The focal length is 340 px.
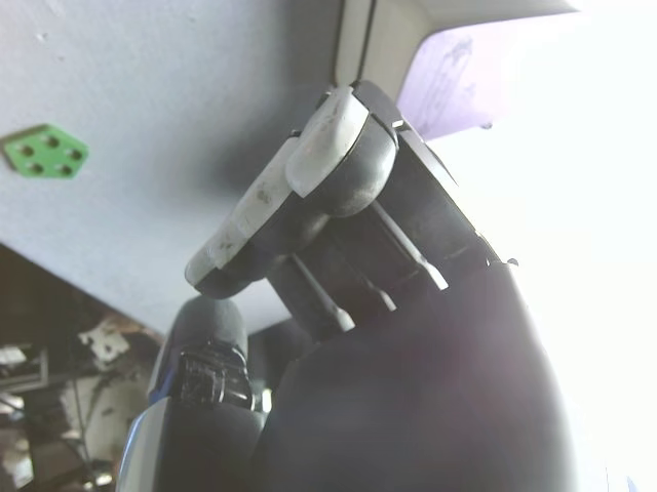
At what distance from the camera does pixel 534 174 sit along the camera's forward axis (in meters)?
0.496

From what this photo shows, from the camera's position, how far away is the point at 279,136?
29.9 cm
